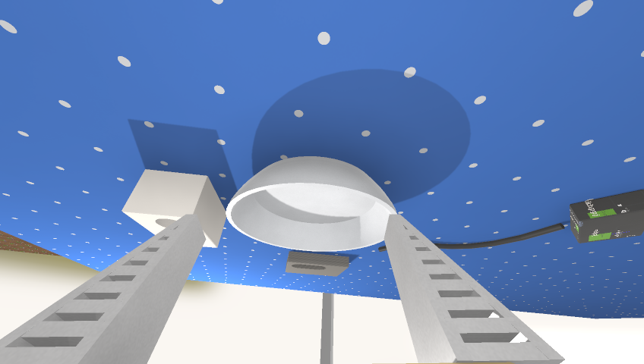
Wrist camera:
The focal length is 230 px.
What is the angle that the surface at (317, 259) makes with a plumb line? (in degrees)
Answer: 1
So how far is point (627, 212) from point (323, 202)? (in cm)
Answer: 22.0
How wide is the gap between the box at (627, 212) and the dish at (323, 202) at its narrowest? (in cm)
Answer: 14.5
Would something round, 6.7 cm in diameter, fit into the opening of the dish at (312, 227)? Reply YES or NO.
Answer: YES
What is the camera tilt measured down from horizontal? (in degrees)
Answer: 33
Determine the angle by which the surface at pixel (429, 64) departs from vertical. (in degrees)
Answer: 90
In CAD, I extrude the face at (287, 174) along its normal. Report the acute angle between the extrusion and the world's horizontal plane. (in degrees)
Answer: 21
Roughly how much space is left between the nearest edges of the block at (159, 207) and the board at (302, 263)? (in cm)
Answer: 13.2
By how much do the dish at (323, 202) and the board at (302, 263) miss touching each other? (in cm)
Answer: 11.6
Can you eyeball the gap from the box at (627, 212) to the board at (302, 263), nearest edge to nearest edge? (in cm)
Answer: 24.5
